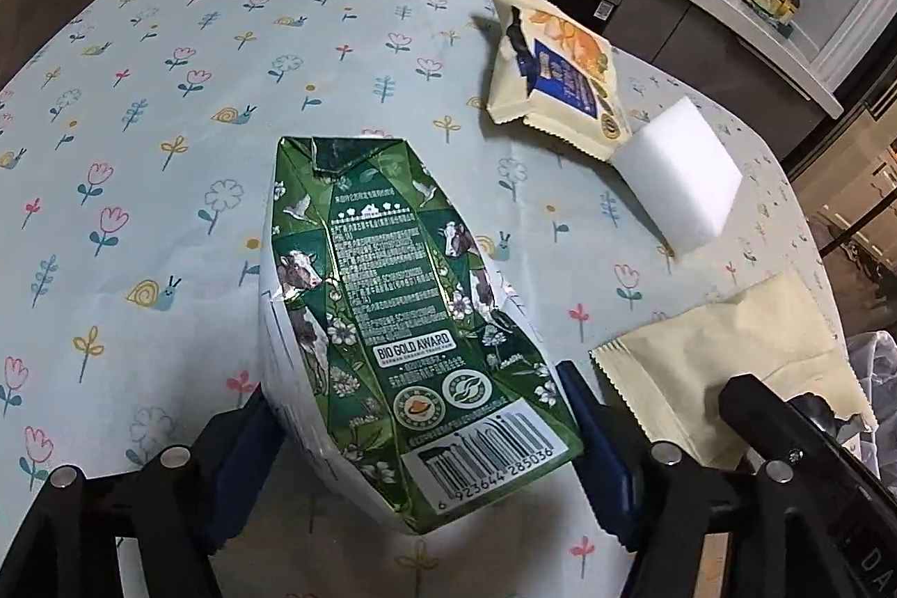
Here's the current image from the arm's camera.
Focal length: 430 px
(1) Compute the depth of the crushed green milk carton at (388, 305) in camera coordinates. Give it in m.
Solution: Approximately 0.105m.
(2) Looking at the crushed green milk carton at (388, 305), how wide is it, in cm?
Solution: Approximately 6.6cm.
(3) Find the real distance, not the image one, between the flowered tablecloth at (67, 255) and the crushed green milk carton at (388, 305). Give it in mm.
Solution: Approximately 141mm.
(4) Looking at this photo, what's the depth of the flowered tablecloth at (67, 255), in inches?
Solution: Approximately 5.3in.
